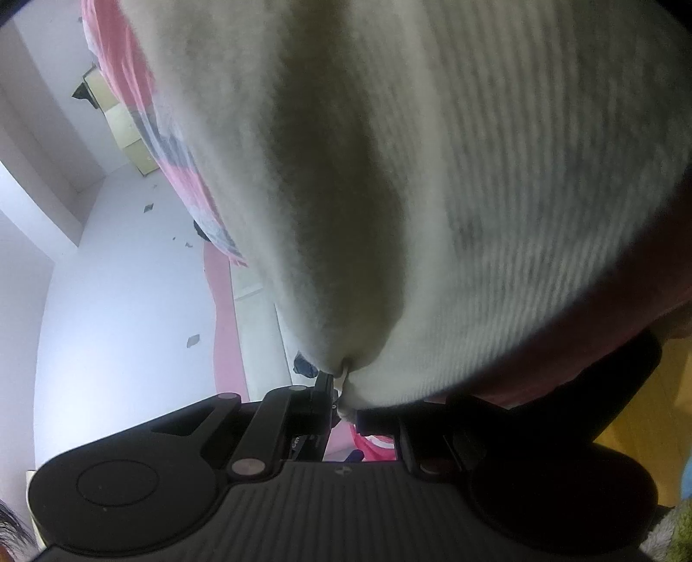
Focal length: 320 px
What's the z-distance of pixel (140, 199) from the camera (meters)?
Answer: ~2.039 meters
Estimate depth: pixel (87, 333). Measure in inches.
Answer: ~60.5 inches
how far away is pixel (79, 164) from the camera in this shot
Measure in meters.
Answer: ~2.073 meters
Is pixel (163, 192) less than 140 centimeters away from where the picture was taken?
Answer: no
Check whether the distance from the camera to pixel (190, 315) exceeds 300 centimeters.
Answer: no
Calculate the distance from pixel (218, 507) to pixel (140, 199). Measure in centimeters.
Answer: ~262.5 centimeters
